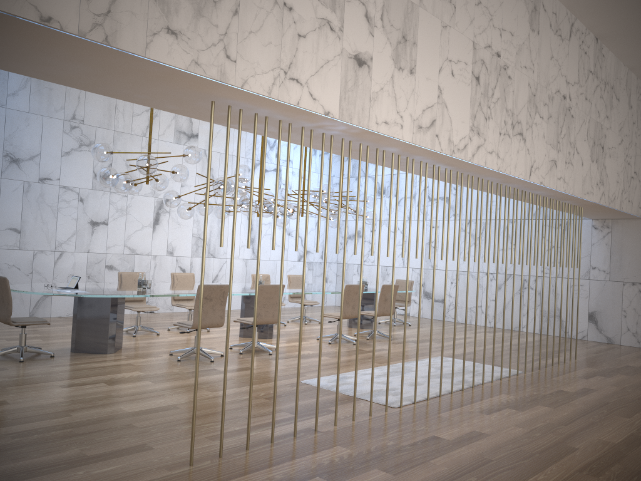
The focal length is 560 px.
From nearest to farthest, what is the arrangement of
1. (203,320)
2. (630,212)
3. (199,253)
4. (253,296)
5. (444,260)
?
(203,320), (253,296), (630,212), (199,253), (444,260)

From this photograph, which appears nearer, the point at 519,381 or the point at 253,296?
the point at 519,381

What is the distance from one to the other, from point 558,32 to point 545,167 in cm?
185

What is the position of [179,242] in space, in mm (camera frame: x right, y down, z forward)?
(-3152, 49, 12451)

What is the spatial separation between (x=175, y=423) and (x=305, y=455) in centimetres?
123

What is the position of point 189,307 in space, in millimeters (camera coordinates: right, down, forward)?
(-2254, 1151, 9586)

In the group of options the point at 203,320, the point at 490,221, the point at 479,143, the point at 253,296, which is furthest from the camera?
the point at 253,296

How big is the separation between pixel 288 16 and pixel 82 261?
852 cm

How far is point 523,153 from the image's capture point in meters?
6.68

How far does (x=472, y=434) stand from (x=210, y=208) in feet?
19.5

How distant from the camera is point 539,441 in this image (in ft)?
15.2

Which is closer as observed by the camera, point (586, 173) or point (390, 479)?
point (390, 479)

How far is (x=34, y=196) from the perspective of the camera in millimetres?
10210

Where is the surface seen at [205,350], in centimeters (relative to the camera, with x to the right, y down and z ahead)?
(-155, 147, 745)

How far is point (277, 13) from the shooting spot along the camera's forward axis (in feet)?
12.5

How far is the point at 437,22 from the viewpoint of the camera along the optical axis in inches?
207

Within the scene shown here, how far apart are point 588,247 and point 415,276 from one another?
4.31 m

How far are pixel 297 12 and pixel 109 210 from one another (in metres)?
8.44

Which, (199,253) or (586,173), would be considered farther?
(199,253)

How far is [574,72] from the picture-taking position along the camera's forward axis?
7.85 m

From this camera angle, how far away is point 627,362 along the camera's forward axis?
8930 mm

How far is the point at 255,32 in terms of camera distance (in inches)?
145

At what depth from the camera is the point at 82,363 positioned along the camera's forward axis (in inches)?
261
